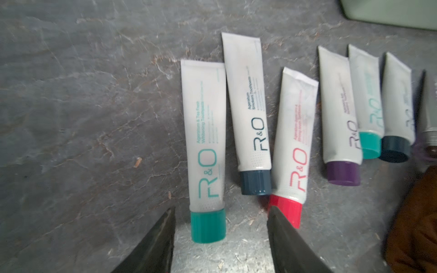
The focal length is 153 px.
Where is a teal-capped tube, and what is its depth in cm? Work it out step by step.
Location: (205, 141)
Opposite edges: (202, 61), (212, 242)
Size in pixels = √((212 − 202)² + (242 − 61)²) = 181 px
Real size ≈ 15.9 cm
Distance from the camera = focal length × real size / size in pixels = 153 × 15.9 / 181 = 13.4 cm
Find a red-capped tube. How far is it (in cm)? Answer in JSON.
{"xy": [293, 146], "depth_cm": 14.6}
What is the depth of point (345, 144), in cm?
15.5
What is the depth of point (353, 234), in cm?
16.6
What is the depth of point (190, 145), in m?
0.131
